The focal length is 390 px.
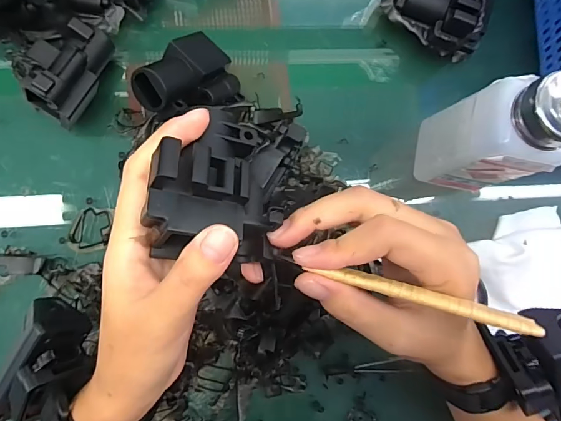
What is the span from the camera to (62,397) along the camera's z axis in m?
0.201

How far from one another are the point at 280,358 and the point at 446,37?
284mm

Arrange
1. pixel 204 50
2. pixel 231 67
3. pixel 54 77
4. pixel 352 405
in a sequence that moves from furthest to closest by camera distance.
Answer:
1. pixel 231 67
2. pixel 352 405
3. pixel 204 50
4. pixel 54 77

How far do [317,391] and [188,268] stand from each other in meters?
0.204

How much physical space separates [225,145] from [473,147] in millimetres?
167

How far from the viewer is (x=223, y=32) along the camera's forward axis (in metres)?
0.620

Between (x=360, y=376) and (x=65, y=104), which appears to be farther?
(x=360, y=376)

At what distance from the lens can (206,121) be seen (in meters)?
0.176

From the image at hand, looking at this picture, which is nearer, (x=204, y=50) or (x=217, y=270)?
(x=217, y=270)

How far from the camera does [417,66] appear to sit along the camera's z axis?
0.360 m

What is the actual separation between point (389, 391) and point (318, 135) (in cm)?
62.1

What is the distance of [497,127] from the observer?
23.9 centimetres

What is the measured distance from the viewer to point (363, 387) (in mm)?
314

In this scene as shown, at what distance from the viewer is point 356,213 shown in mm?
179

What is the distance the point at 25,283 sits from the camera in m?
0.286

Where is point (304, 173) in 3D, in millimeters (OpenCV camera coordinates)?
(19, -30, 308)

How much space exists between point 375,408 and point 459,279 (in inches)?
7.54

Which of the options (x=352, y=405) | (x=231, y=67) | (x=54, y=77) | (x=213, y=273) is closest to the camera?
(x=213, y=273)

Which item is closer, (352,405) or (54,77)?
(54,77)

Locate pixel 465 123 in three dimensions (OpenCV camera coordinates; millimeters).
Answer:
(125, -59, 267)

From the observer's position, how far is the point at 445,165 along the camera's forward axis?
0.289m

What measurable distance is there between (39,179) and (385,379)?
314mm

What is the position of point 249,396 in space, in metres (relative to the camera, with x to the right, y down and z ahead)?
(-0.024, 0.142, 0.300)
